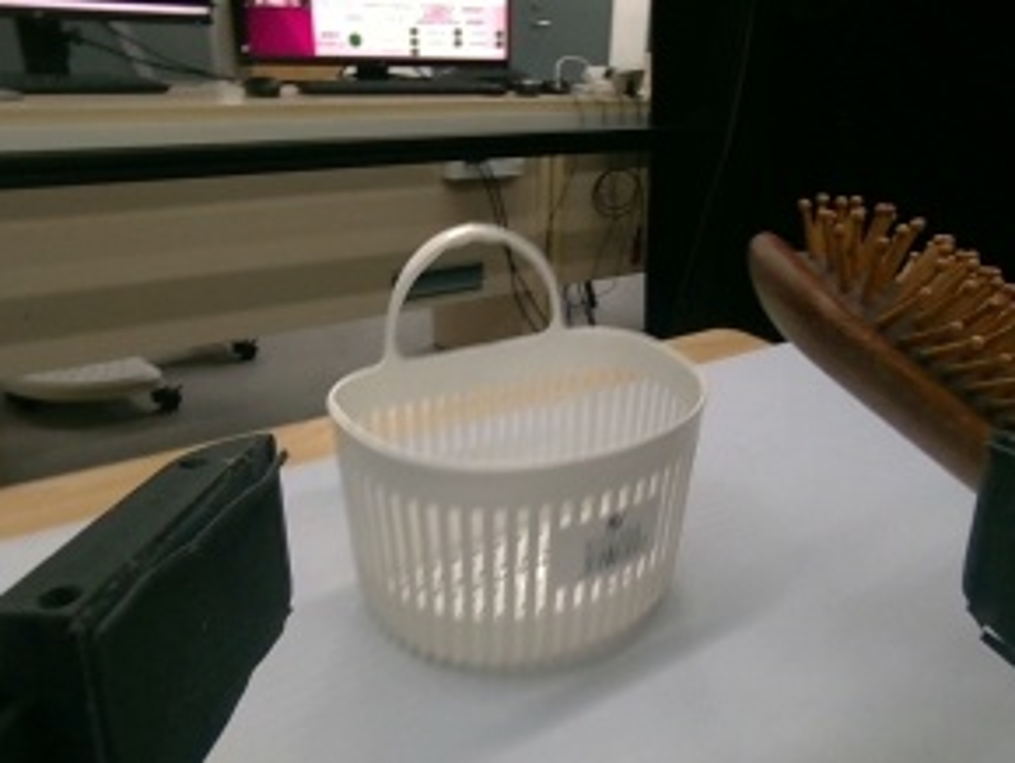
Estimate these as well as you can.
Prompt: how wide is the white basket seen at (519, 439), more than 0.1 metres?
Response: yes

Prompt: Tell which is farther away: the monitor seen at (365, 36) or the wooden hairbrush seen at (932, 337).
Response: It's the monitor.

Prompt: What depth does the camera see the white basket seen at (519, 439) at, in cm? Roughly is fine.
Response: Looks like 38 centimetres.

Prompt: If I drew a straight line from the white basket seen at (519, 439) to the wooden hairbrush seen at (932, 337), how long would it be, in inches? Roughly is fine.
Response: It comes to 9 inches.

